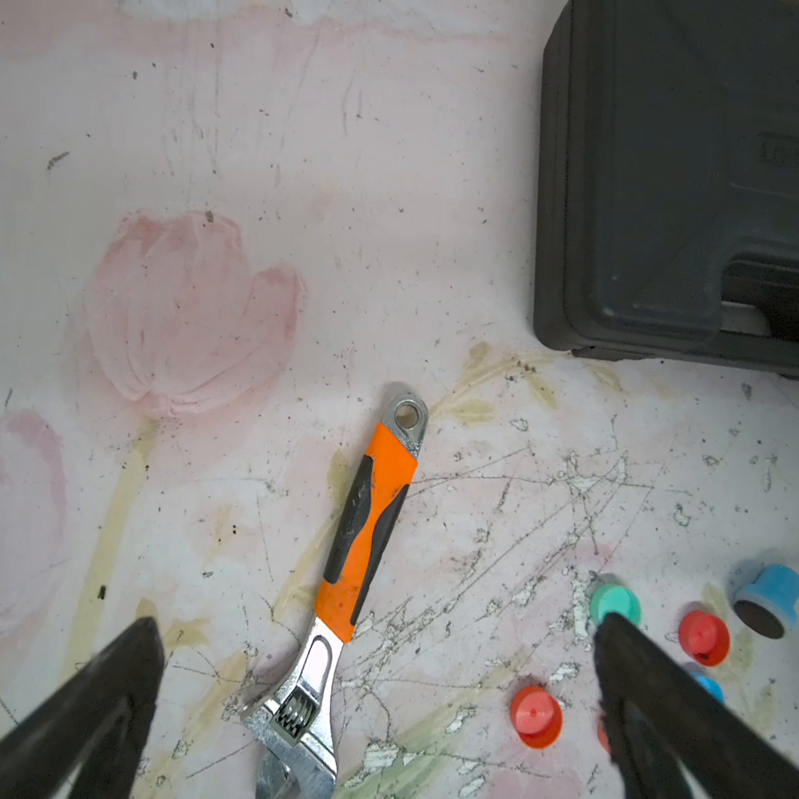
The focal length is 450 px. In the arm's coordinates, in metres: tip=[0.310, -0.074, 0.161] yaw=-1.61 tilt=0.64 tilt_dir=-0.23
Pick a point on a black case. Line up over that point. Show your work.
Black case: at (758, 162)
Where the gripper would land: (342, 540)
Error right in the image ≈ 0.200 m
Error up in the image ≈ 0.173 m
Image right, in the arm's axes = (cos(yaw), sin(yaw)) = (cos(-1.61), sin(-1.61)) = (-0.039, -0.999)
Image up, in the arm's axes = (-sin(yaw), cos(yaw)) = (0.999, -0.039)
Move = error right · image right + error up · image up = 0.200 · (-0.039, -0.999) + 0.173 · (0.999, -0.039) = (0.165, -0.207) m
Target = tip + move = (0.310, -0.074) + (0.165, -0.207) = (0.475, -0.281) m
Distance to move = √(0.165² + (-0.207)²) = 0.265 m
Lined up before moving (within 0.02 m)? 0.265 ≥ 0.02, so no
